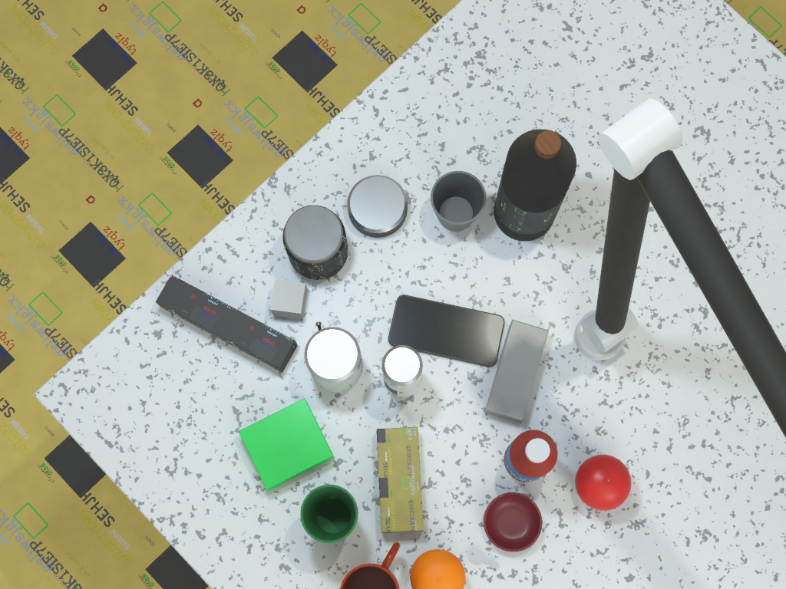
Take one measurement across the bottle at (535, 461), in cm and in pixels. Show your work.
Actual size ≈ 5.9 cm
Endpoints: (514, 440), (547, 473)
Apparent size = √((547 − 514)² + (473 − 440)²) = 47 px
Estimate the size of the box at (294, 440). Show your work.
Actual size ≈ 10.0 cm
Endpoints: (253, 461), (319, 428)
Apparent size = √((319 − 253)² + (461 − 428)²) = 74 px
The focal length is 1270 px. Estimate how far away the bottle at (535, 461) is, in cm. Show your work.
Distance from the camera = focal length × actual size / apparent size = 1270 × 5.9 / 47 = 159.4 cm
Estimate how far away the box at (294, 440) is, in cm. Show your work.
Distance from the camera = focal length × actual size / apparent size = 1270 × 10.0 / 74 = 171.6 cm
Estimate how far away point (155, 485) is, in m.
1.747
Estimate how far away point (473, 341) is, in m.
1.775
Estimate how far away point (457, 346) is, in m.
1.774
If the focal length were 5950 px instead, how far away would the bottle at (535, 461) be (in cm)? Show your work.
Distance from the camera = focal length × actual size / apparent size = 5950 × 5.9 / 47 = 746.9 cm
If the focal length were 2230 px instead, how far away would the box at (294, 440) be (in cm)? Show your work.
Distance from the camera = focal length × actual size / apparent size = 2230 × 10.0 / 74 = 301.4 cm
